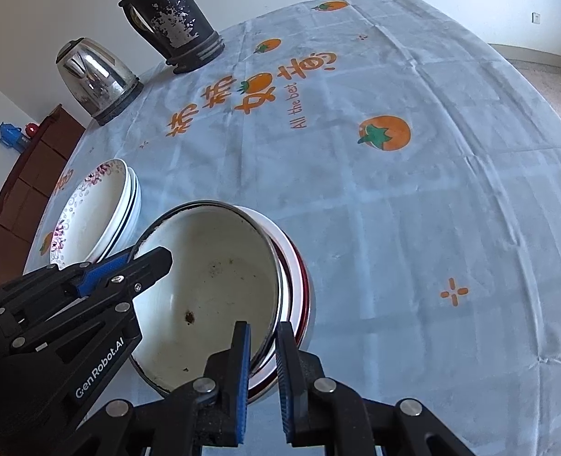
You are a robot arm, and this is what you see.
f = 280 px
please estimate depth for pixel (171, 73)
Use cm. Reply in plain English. Measured from the camera, pixel (171, 73) is 58.1 centimeters away.
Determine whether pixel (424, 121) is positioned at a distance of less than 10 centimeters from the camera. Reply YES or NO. NO
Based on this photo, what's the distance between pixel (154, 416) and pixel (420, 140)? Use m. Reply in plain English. Pixel (154, 416) and pixel (420, 140) sit about 0.285 meters from each other.
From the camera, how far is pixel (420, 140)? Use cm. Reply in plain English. Measured from the camera, pixel (420, 140) is 24.1 centimeters away.
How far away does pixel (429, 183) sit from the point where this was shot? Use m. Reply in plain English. The camera is separated from pixel (429, 183) by 0.217 meters.
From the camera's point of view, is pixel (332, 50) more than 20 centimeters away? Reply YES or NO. YES
